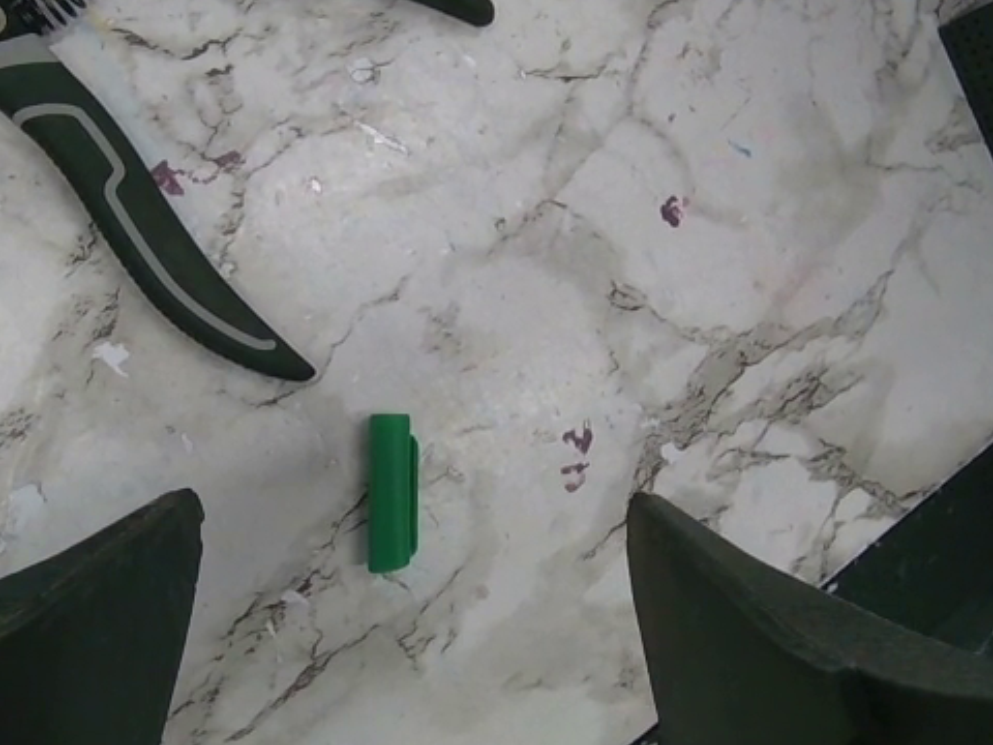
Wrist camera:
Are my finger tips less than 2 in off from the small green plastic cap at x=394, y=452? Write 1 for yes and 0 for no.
0
